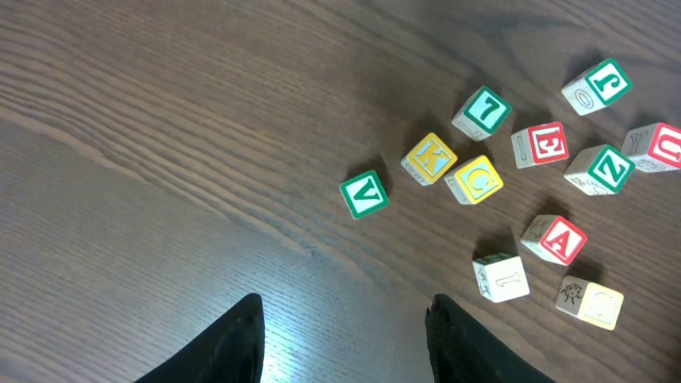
**Question:** Should the camera swing left or right to carry the green-faced cube at pixel x=599, y=170 away from the centre of the view?
**Answer:** Left

**Question:** If the green-faced cube at pixel x=599, y=170 were knocked straight sideways toward the farther of the photo's left and right edges, which edge would it head for, left or right?
**Answer:** Left

